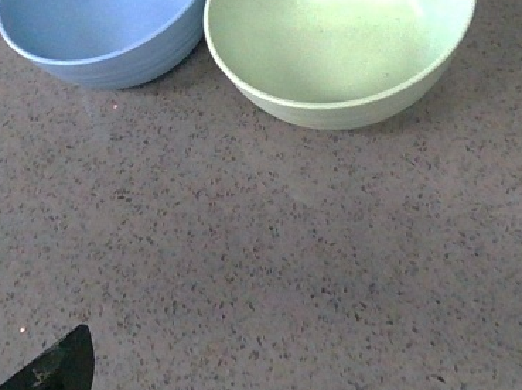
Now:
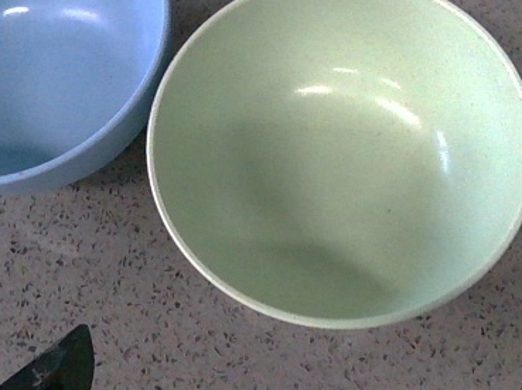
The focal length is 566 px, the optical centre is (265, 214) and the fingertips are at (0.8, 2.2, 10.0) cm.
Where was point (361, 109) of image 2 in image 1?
[359, 2]
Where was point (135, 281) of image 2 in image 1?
[201, 147]
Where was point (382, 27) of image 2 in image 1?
out of view
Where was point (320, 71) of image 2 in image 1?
out of view
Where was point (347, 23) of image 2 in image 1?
out of view
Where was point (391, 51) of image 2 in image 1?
out of view
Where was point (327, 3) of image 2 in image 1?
out of view
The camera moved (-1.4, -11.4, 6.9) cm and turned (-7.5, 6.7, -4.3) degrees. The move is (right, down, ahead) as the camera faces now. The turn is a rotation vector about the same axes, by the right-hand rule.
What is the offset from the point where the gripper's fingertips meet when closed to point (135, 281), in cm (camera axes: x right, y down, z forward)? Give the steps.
In image 1: (201, 147)
Lens distortion: small
Corrected for the turn = (201, 147) rotated by (7.5, -6.7, 4.3) degrees = (139, 61)
Disparity in y = 61 - 281 = -220 px
Pixels from centre = 61 - 214 = -153 px
Depth = (focal length * move down - pixels from centre * move ahead) / disparity = (566 * (-11.4) - (-153) * 6.9) / (-220) = (-6452.4 - (-1055.7)) / (-220) = -5396.7 / (-220) = 24.5 cm
Right of the camera = (x - centre x) * depth / focal length = (135 - 265) * 24.5 / 566 = -5.6 cm
Down from the camera = (y - centre y) * depth / focal length = (281 - 214) * 24.5 / 566 = 2.9 cm
From the fingertips = (right, down, depth) - fingertips = (-5.6, 2.9, 24.5) - (0.8, 2.2, 10.0) = (-6.4, 0.7, 14.5) cm
Would the fingertips close on that exact spot? no
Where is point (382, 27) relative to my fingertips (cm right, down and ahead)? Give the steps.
In image 1: out of view, so can't triangulate
Estimated depth ~ 22.6 cm
Right of the camera = (x - centre x) * depth / focal length = (382 - 265) * 22.6 / 566 = 4.7 cm
Down from the camera = (y - centre y) * depth / focal length = (27 - 214) * 22.6 / 566 = -7.5 cm
From the fingertips = (right, down, depth) - fingertips = (4.7, -7.5, 22.6) - (0.8, 2.2, 10.0) = (3.9, -9.7, 12.6) cm
Would the fingertips close on that exact spot? no
